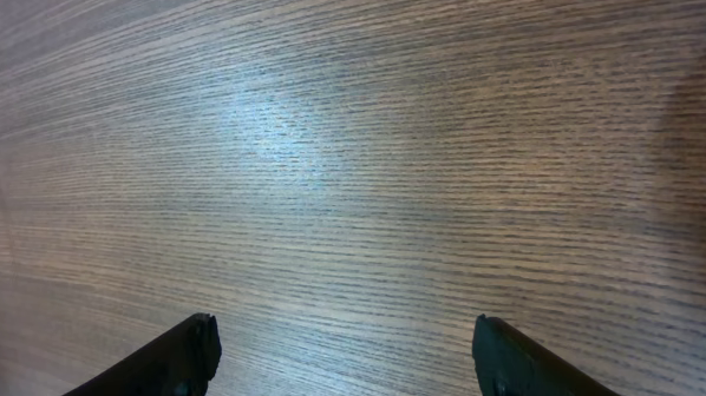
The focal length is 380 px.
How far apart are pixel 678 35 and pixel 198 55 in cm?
17.9

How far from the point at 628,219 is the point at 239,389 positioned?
7.39 inches

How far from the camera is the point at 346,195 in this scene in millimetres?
154

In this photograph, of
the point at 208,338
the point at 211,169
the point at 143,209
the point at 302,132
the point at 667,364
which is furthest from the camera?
the point at 143,209

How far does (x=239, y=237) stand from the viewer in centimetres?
18.2

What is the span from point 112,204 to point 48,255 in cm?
9.0

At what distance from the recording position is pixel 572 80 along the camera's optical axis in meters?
0.115

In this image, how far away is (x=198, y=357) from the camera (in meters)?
0.084

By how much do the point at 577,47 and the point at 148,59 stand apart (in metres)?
0.192

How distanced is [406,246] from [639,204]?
7.4cm

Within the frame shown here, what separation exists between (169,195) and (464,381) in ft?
0.543

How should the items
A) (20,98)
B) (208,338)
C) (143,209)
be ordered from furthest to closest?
(20,98) > (143,209) > (208,338)

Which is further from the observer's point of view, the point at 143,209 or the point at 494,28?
the point at 143,209

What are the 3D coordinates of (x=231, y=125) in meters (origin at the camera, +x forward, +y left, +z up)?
(0.175, 0.056, 0.034)

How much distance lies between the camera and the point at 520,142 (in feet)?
0.406

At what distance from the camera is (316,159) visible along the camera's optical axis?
0.517ft

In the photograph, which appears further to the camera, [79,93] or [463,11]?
[79,93]

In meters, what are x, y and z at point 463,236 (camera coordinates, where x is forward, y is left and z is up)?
(0.136, -0.039, -0.014)

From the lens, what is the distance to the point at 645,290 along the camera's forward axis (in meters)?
0.115

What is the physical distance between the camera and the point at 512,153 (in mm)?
125

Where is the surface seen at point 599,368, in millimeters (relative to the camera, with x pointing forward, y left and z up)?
(123, -78, -54)

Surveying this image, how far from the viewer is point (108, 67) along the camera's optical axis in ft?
0.685

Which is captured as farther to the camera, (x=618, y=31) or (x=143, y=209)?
(x=143, y=209)
